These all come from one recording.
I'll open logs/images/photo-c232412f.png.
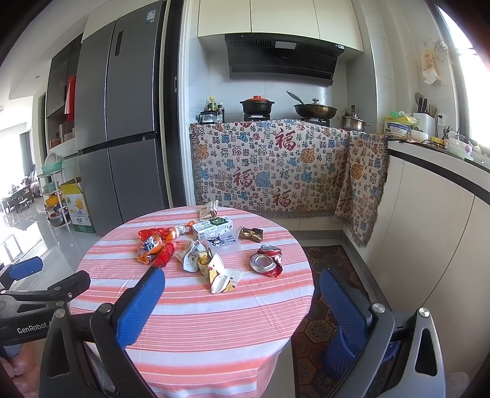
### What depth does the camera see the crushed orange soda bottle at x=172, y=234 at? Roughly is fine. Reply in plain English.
The depth of the crushed orange soda bottle at x=172, y=234 is 51 centimetres.

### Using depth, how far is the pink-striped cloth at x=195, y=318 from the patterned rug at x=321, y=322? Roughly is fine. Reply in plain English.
The pink-striped cloth at x=195, y=318 and the patterned rug at x=321, y=322 are 68 centimetres apart.

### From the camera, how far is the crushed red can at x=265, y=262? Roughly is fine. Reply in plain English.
The range from the camera to the crushed red can at x=265, y=262 is 42 centimetres.

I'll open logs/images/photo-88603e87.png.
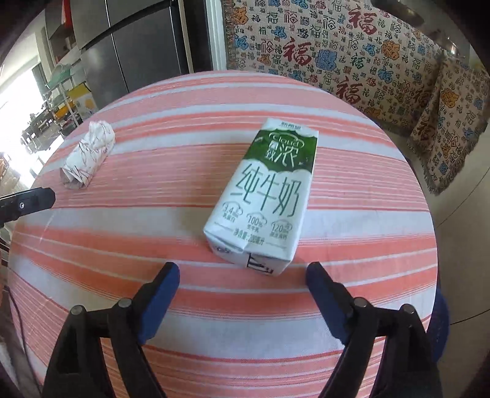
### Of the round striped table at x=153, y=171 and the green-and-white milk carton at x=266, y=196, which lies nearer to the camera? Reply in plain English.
The round striped table at x=153, y=171 and the green-and-white milk carton at x=266, y=196 differ in depth, and the closer of them is the green-and-white milk carton.

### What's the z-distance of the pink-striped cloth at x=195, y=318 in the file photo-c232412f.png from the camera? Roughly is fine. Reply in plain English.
Relative to the camera, the pink-striped cloth at x=195, y=318 in the file photo-c232412f.png sits at a depth of 30 centimetres.

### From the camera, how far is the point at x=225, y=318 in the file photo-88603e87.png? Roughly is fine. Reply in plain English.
The depth at the point at x=225, y=318 in the file photo-88603e87.png is 11 centimetres.

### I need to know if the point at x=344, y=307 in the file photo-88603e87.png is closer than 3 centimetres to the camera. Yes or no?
no

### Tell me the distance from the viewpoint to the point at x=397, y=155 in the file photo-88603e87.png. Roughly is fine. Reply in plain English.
The depth at the point at x=397, y=155 in the file photo-88603e87.png is 20 centimetres.

